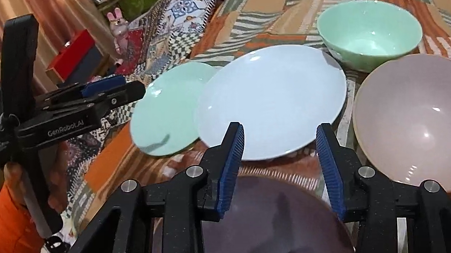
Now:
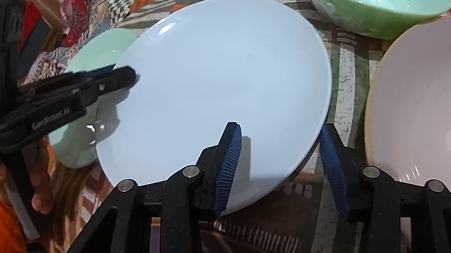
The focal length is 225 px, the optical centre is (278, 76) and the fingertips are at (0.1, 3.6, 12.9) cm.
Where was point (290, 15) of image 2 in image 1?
[321, 56]
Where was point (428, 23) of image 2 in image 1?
[393, 60]
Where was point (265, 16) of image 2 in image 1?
[304, 58]
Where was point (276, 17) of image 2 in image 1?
[312, 58]
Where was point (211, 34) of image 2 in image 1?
[270, 74]
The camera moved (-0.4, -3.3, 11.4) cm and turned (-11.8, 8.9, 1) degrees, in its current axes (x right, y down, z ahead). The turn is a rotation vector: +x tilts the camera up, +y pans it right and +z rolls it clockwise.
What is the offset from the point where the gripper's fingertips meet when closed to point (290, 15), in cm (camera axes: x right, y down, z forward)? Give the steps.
Match in image 1: (321, 56)
Lens distortion: small
With the camera's turn undone = (321, 56) rotated by (11.8, -8.9, -1) degrees = (286, 8)
Disparity in y = 8 - 15 = -7 px, too small to triangulate
Estimated depth ≈ 16.3 cm
Right of the camera = (x - centre x) * depth / focal length = (290 - 278) * 16.3 / 225 = 0.9 cm
Down from the camera = (y - centre y) * depth / focal length = (15 - 76) * 16.3 / 225 = -4.4 cm
From the fingertips = (right, down, depth) - fingertips = (0.9, -4.4, 16.3) - (0.1, 3.6, 12.9) = (0.8, -8.0, 3.4) cm
Between the fingers? no
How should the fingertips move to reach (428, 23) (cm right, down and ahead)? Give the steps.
Match in image 1: (393, 60)
Lens distortion: too large to triangulate
Estimated depth ≈ 12.0 cm
Right of the camera ≈ 9.8 cm
Down from the camera ≈ -3.5 cm
From the fingertips = (right, down, depth) - fingertips = (9.8, -3.5, 12.0) - (0.1, 3.6, 12.9) = (9.7, -7.1, -0.9) cm
Between the fingers? no
